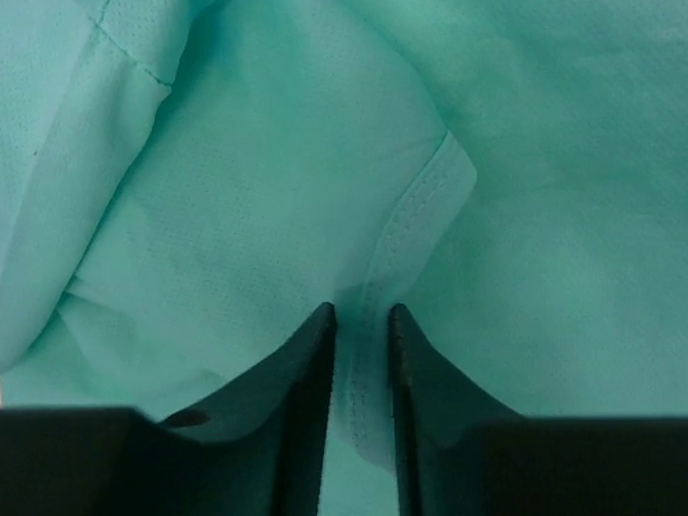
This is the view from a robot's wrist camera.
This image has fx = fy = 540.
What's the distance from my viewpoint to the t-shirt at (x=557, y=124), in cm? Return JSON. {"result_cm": 12.8}
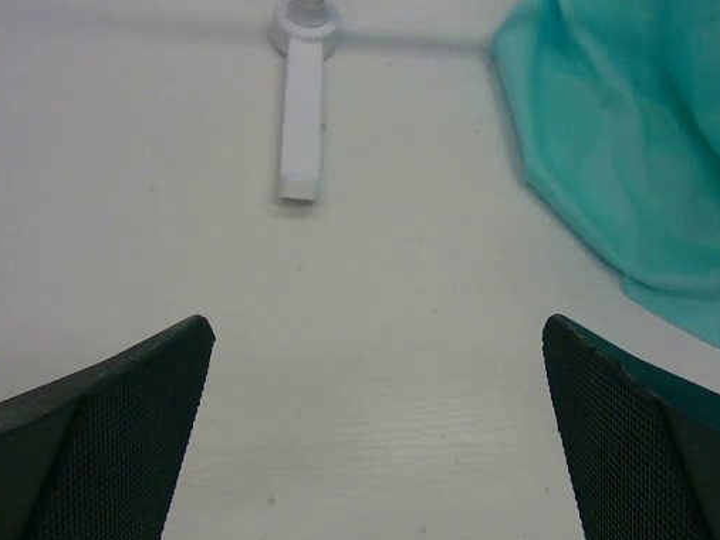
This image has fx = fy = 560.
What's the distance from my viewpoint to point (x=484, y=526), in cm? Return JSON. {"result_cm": 33.8}
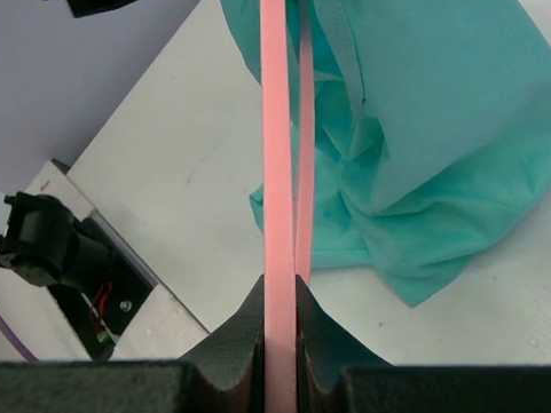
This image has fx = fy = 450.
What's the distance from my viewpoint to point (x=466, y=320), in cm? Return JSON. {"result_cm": 35.7}
